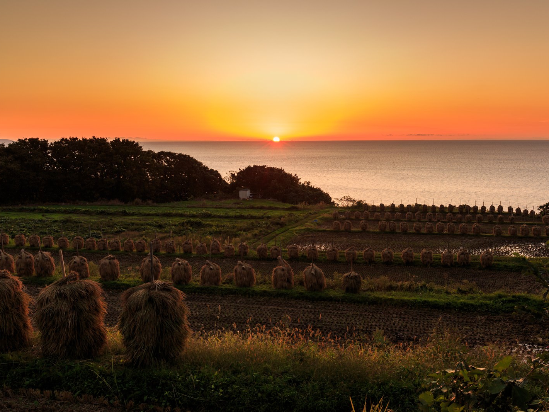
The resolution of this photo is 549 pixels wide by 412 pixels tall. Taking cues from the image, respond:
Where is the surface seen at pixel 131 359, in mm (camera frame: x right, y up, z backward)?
(-3460, -3700, -10063)

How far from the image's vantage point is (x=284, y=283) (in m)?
19.6

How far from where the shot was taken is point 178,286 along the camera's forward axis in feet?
65.2

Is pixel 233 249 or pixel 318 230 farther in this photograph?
pixel 318 230

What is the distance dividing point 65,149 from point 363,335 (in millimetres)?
55193

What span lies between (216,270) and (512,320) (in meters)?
12.8

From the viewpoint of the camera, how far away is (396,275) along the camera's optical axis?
22.9 metres

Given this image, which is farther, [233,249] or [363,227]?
[363,227]

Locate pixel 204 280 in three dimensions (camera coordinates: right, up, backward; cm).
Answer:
(-337, -357, -2009)

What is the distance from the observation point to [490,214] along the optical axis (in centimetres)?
4240

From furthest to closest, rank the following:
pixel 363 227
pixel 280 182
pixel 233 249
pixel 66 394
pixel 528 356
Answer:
pixel 280 182
pixel 363 227
pixel 233 249
pixel 528 356
pixel 66 394

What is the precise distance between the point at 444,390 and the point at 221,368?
7.38m

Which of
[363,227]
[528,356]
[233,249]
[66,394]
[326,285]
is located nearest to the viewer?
[66,394]

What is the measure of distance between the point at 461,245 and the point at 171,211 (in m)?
29.4

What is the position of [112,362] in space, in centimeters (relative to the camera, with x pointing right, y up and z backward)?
(-392, -380, -1010)

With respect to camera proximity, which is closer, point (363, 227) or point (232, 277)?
point (232, 277)

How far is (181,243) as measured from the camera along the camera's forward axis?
30.6 meters

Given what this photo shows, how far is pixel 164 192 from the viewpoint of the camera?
202 feet

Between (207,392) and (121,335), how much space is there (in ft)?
12.4

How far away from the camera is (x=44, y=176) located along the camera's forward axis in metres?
54.6

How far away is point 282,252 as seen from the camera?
27658 millimetres

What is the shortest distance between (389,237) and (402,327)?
1834 centimetres

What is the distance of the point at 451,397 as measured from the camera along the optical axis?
375 cm
